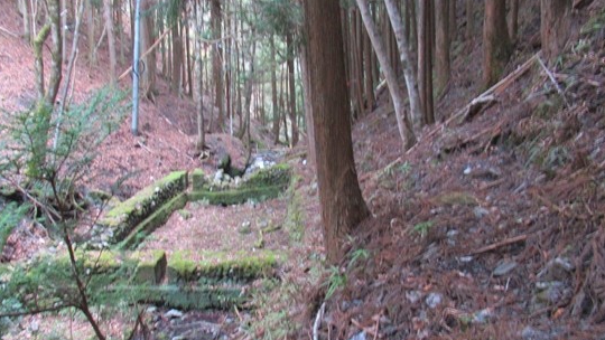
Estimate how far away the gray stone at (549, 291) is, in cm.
283.8
